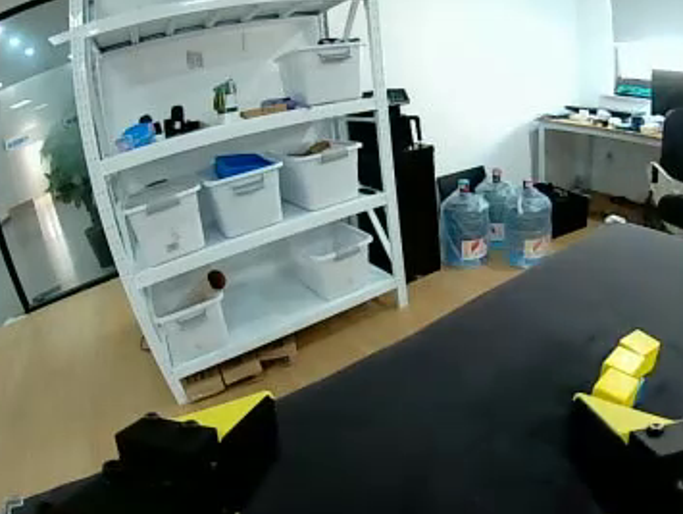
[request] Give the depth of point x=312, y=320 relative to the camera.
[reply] 163.5 cm.
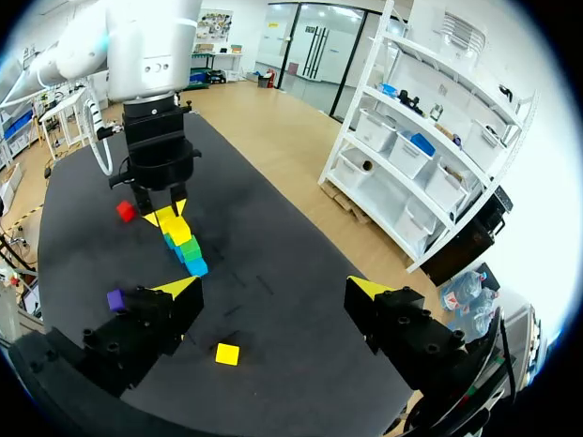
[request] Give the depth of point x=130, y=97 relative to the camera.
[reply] 11.2 cm.
